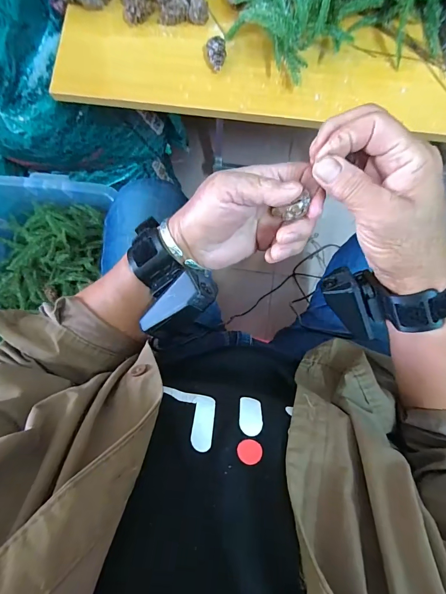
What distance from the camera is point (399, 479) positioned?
0.642 ft

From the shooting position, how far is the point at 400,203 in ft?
0.69

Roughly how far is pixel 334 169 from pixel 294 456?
0.620ft

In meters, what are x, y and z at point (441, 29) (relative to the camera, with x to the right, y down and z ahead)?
(0.260, -0.318, 0.399)

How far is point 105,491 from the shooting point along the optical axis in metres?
0.16

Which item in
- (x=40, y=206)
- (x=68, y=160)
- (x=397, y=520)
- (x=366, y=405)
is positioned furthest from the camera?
(x=40, y=206)

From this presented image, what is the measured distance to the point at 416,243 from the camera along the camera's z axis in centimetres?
21.9

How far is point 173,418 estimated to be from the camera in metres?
0.22

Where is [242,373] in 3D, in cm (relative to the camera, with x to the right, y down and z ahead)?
(1.8, 6.9, 30.1)

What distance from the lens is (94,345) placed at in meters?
0.30

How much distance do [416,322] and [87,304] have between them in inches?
10.55

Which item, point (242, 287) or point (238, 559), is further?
point (242, 287)

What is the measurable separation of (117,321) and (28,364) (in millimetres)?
83

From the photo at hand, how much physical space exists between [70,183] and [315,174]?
1.923 ft

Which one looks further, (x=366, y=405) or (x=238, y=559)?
(x=366, y=405)

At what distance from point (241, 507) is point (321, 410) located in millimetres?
97

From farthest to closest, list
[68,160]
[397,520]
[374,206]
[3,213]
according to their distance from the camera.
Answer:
1. [3,213]
2. [68,160]
3. [374,206]
4. [397,520]

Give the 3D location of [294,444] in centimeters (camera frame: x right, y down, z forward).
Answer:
(4.6, 9.6, 21.9)

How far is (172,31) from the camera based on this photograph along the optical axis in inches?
16.34

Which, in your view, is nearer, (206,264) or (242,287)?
(206,264)

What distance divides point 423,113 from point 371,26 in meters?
0.12

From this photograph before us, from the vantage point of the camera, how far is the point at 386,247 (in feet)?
0.73

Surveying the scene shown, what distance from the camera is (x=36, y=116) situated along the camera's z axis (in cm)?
53.8
